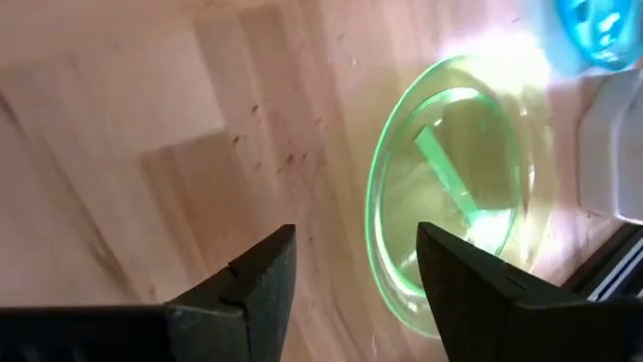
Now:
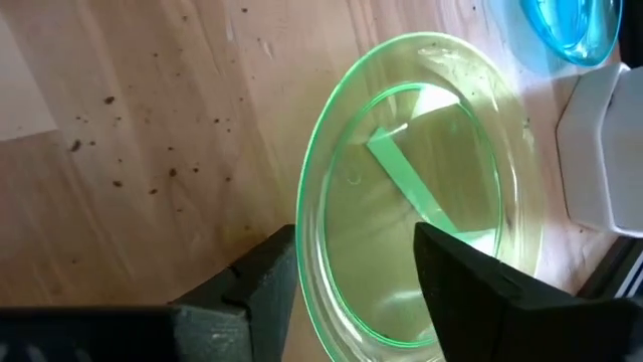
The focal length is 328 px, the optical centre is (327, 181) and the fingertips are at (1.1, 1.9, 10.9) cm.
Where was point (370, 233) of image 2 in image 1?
[413, 210]
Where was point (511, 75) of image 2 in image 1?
[541, 78]
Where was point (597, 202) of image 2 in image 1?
[606, 193]
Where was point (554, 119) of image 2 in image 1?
[577, 115]
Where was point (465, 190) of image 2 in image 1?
[489, 178]
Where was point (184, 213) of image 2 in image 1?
[296, 187]
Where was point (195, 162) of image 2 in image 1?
[304, 151]
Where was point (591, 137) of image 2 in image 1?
[606, 136]
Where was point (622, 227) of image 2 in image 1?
[625, 215]
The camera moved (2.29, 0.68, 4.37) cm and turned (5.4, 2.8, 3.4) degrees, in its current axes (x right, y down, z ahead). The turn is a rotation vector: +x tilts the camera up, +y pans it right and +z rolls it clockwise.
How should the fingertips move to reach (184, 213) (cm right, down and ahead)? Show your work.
In image 1: (296, 187)
Lens distortion: small
With the camera's turn undone = (296, 187) rotated by (-5.4, -2.8, -3.4) degrees = (281, 221)
Parallax in x = 281 - 184 = 97 px
Pixels from centre = 281 - 327 = -46 px
Depth = (focal length * move right - pixels from centre * move ahead) / parallax = (328 * 2.29 - (-46) * 4.37) / 97 = (751.12 - (-201.02)) / 97 = 952.14 / 97 = 9.8 cm
Right of the camera = (x - centre x) * depth / focal length = (184 - 327) * 9.8 / 328 = -4.3 cm
Down from the camera = (y - centre y) * depth / focal length = (213 - 181) * 9.8 / 328 = 1.0 cm
From the fingertips = (right, down, depth) - fingertips = (-4.3, 1.0, 9.8) - (1.1, 1.9, 10.9) = (-5.4, -0.9, -1.1) cm
Would closing now pinch that exact spot? no
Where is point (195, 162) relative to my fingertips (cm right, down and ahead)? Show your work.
In image 1: (304, 151)
Lens distortion: small
With the camera's turn undone = (304, 151) rotated by (-5.4, -2.8, -3.4) degrees = (287, 184)
Parallax in x = 287 - 195 = 92 px
Pixels from centre = 287 - 327 = -40 px
Depth = (focal length * move right - pixels from centre * move ahead) / parallax = (328 * 2.29 - (-40) * 4.37) / 92 = (751.12 - (-174.8)) / 92 = 925.92 / 92 = 10.1 cm
Right of the camera = (x - centre x) * depth / focal length = (195 - 327) * 10.1 / 328 = -4.1 cm
Down from the camera = (y - centre y) * depth / focal length = (162 - 181) * 10.1 / 328 = -0.6 cm
From the fingertips = (right, down, depth) - fingertips = (-4.1, -0.6, 10.1) - (1.1, 1.9, 10.9) = (-5.2, -2.5, -0.8) cm
Would closing now pinch that exact spot? no
